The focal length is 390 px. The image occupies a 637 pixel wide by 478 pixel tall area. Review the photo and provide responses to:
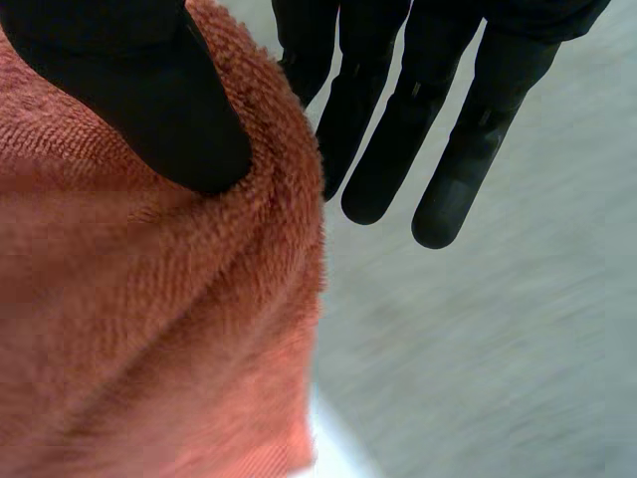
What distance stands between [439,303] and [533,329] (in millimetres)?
124

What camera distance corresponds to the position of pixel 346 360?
558 mm

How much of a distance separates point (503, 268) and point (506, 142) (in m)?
0.17

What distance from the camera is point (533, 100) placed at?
50.6 cm

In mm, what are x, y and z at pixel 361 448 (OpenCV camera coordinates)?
(67, 304, 557)

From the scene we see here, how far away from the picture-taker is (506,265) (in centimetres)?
51.6

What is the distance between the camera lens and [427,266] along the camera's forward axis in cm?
53.5

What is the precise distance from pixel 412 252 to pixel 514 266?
0.433 feet

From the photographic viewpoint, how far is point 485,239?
1.705 ft

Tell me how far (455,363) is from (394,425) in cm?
12.3

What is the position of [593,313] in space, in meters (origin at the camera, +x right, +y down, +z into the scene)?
(0.357, 0.099, 0.497)

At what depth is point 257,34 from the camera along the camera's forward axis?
22.53 inches

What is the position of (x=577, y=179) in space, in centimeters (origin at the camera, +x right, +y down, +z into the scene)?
(33.7, -7.2, 49.8)

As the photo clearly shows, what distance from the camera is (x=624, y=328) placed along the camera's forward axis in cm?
49.1

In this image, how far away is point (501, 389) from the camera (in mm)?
520

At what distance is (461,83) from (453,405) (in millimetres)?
436

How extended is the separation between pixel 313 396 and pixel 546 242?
38.3 centimetres

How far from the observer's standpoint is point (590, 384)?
0.50 metres
